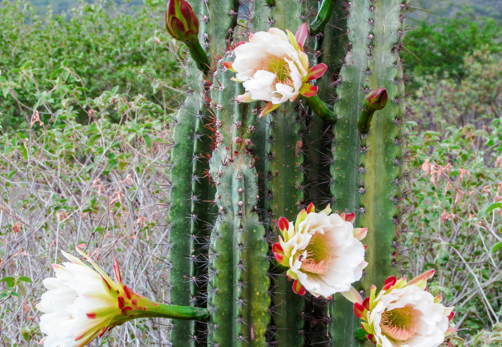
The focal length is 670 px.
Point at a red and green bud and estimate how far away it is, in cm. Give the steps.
Location: (370, 109)
Opposite edges: (361, 136), (382, 88)
Apparent span = sqrt((382 - 361)^2 + (136 - 88)^2) = 52 px
Physical span ≈ 5.3 cm
Distance from the camera = focal length * physical span / apparent span = 670 * 5.3 / 52 = 68.3 cm
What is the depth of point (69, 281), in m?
0.592
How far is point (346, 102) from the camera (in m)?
0.723
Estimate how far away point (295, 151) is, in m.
0.710
